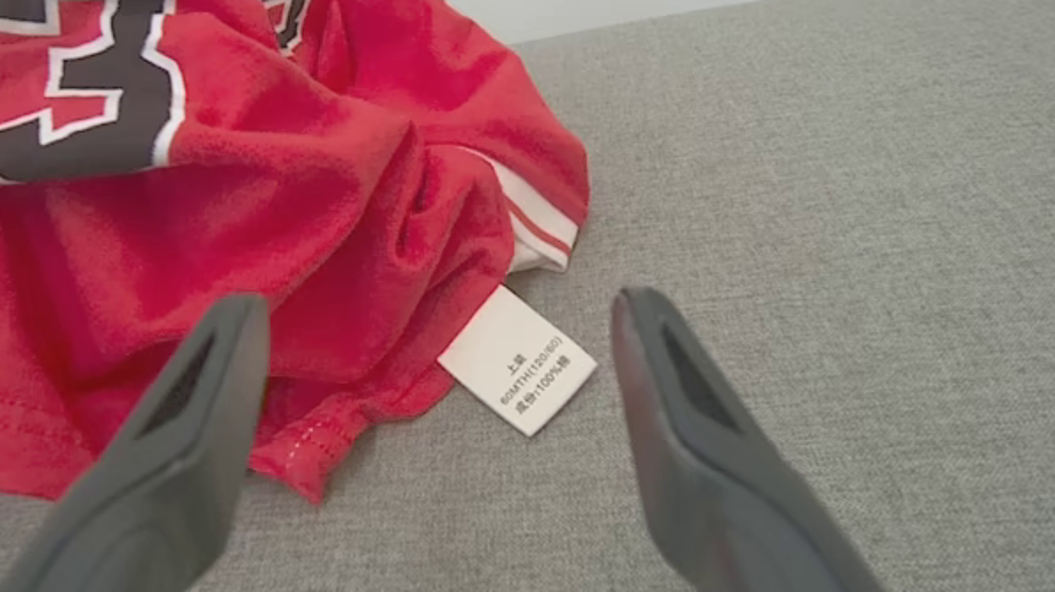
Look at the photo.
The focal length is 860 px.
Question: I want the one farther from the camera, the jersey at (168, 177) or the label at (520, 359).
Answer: the label

